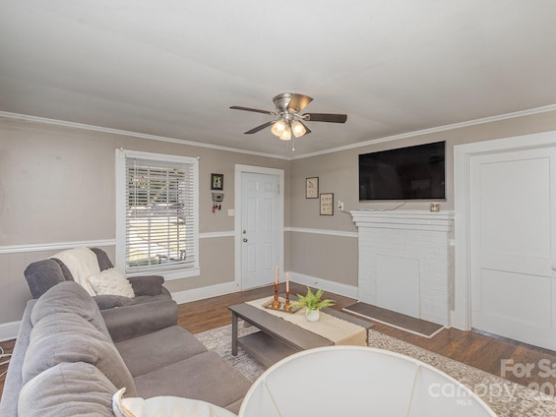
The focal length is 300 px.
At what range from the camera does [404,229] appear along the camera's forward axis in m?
3.92

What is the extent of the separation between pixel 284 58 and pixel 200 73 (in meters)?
0.66

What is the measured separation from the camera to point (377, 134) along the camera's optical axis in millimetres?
3929

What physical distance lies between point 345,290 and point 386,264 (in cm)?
87

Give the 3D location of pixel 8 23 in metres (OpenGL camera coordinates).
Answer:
(-1.44, 0.99, -1.68)

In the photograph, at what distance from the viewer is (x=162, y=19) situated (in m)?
1.63

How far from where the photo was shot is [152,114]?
10.5 feet

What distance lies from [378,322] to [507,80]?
277 cm

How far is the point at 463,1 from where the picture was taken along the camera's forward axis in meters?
1.44

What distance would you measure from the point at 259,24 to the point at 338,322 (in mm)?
2174

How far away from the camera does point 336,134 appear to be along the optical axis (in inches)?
156

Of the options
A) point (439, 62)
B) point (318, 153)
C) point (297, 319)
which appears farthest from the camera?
point (318, 153)

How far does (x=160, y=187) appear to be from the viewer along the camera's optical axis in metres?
4.22

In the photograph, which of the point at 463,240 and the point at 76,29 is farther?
the point at 463,240

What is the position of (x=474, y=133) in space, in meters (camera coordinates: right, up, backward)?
(2.18, 0.83, -3.30)

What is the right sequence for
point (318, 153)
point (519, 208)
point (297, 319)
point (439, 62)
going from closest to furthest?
point (439, 62) < point (297, 319) < point (519, 208) < point (318, 153)

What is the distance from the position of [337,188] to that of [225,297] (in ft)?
7.94

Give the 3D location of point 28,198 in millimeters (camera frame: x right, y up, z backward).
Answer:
(-2664, 110, -3337)

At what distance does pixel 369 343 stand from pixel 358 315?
995 mm

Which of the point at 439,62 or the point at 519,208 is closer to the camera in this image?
the point at 439,62

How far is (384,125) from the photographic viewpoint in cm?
353

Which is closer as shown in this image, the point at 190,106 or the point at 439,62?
the point at 439,62

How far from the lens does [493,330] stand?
3248mm
